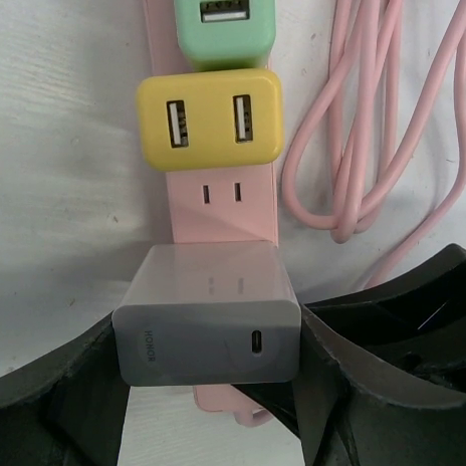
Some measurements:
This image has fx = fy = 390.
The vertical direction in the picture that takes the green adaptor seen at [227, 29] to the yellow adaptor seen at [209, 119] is down.
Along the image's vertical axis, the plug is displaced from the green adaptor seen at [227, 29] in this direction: down.
